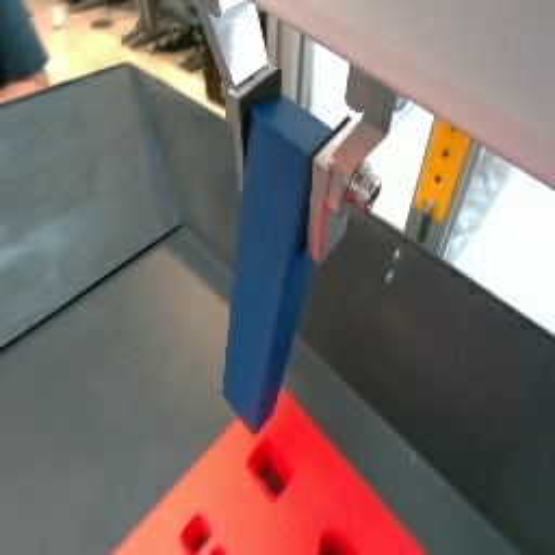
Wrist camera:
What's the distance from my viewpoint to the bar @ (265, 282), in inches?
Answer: 6.2 in.
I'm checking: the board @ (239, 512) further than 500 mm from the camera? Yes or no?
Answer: No.
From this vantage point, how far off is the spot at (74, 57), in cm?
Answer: 290.0 cm.
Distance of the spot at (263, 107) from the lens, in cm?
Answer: 13.0 cm.
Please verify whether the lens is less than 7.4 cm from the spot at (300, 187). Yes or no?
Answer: No.
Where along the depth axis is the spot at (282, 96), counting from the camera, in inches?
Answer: 5.4 in.
